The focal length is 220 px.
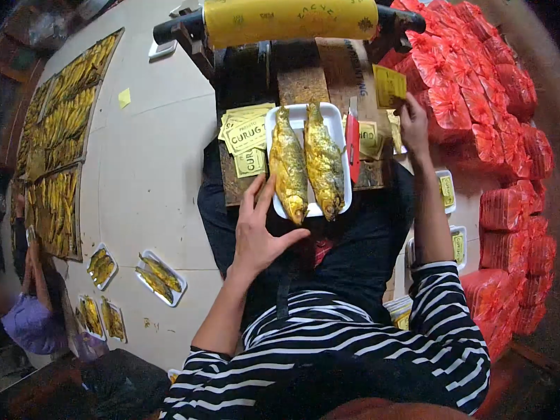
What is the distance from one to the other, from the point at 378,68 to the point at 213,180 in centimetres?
40.2

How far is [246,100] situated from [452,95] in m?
0.598

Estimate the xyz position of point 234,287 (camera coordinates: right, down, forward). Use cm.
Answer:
(-6.9, 11.8, 30.8)

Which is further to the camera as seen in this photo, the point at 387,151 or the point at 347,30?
the point at 387,151

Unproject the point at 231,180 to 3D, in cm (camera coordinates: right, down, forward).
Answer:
(-9.3, -5.7, 40.5)

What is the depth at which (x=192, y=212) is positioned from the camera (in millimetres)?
631

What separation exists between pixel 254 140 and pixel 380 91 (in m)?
0.255

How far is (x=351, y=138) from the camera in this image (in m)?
0.381

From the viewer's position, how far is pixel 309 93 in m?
0.350

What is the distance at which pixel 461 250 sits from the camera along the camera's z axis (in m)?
0.519

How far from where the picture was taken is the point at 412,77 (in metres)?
0.483

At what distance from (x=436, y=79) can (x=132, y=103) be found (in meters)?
1.111

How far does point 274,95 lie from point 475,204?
0.865 meters

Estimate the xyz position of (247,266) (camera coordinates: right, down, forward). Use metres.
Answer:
(-0.048, 0.084, 0.309)

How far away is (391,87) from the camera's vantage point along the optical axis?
0.292m

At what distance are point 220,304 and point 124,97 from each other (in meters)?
0.873

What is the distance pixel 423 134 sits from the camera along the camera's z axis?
0.294 metres

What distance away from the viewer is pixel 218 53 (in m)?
0.380

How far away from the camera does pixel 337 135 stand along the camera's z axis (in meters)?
0.335
